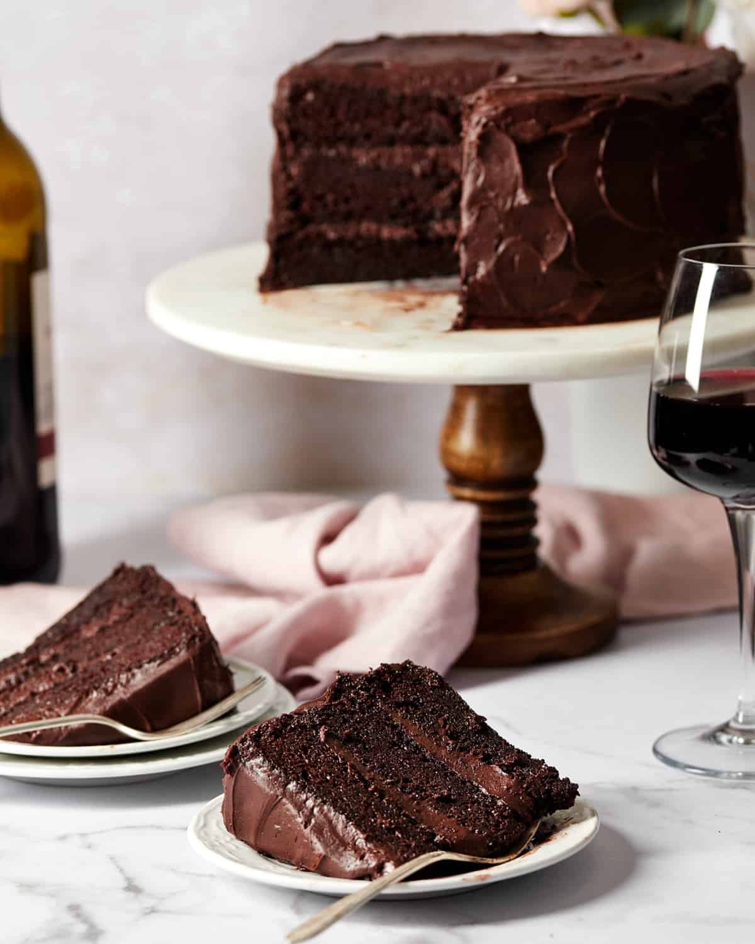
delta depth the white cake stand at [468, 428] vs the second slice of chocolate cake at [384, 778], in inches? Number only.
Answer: 9.7
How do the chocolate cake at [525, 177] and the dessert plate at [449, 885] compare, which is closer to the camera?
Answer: dessert plate
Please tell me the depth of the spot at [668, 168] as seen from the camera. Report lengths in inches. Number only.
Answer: 41.1
